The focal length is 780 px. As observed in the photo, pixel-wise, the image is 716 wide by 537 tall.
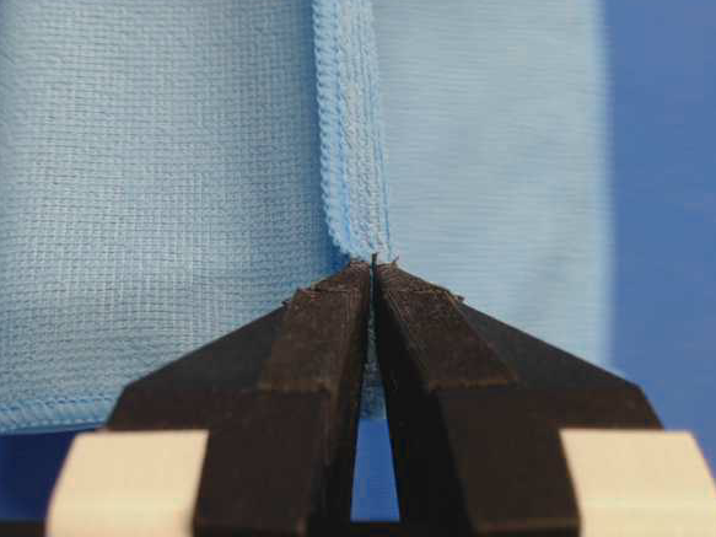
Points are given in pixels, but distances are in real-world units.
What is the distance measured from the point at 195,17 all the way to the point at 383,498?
0.130 metres

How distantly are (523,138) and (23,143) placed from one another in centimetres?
13.5

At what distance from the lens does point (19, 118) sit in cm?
18.2

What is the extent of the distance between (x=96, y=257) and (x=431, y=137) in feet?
0.320

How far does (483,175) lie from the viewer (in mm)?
222

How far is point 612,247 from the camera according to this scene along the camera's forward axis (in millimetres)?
233

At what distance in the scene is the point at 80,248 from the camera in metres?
0.179

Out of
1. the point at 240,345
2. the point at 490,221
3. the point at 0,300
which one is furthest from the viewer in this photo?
the point at 490,221

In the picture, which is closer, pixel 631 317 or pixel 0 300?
pixel 0 300

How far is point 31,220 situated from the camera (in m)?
0.179

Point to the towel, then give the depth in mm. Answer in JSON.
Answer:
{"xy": [143, 188], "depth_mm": 184}

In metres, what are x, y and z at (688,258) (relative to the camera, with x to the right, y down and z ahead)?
(0.099, -0.003, 0.237)

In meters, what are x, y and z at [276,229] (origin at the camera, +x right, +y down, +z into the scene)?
(-0.019, -0.009, 0.184)

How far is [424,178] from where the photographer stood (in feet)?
0.715

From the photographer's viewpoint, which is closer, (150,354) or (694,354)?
(150,354)

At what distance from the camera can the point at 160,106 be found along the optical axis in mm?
188

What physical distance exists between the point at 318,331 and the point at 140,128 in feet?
0.336

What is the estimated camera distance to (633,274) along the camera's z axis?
23.2cm
